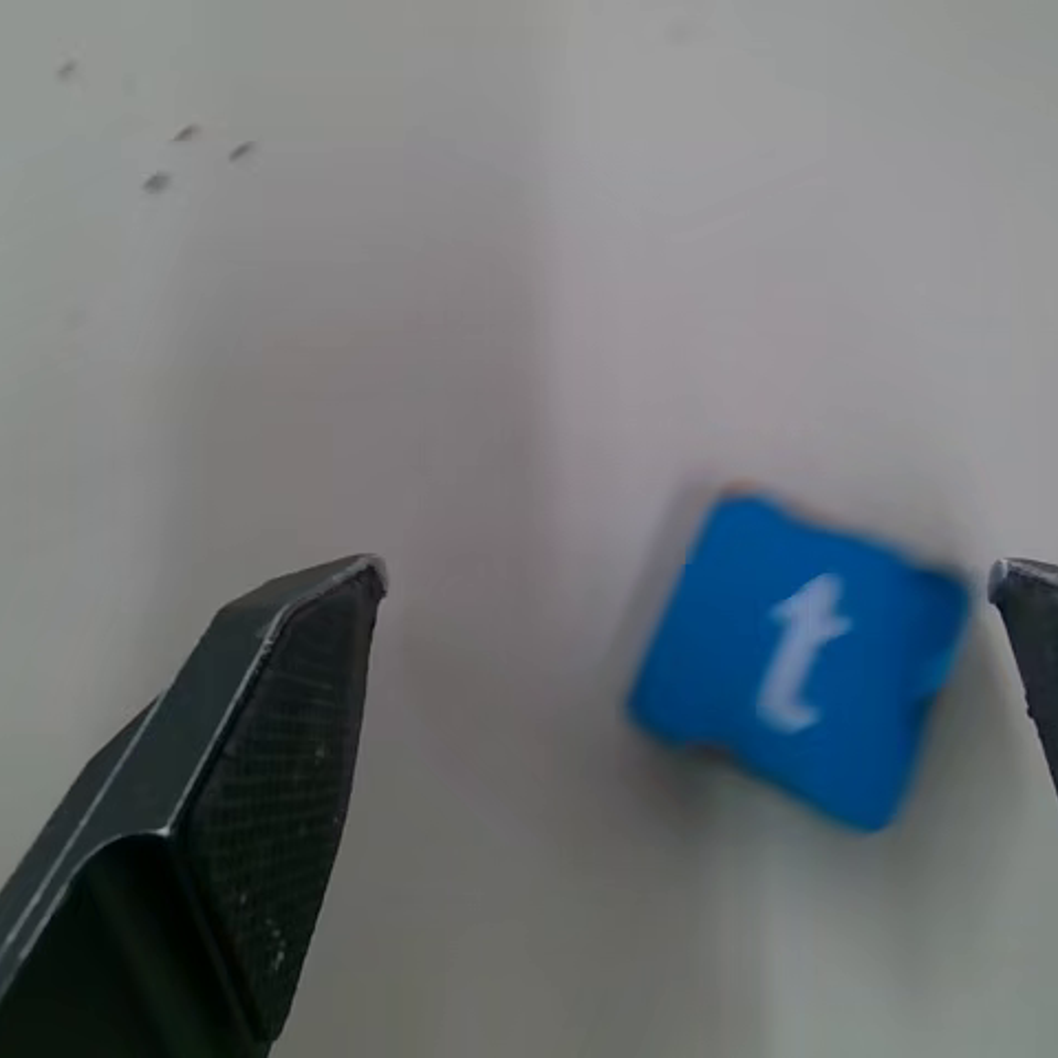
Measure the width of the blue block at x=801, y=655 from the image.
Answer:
3.4 cm
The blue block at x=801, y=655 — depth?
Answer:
10.5 cm
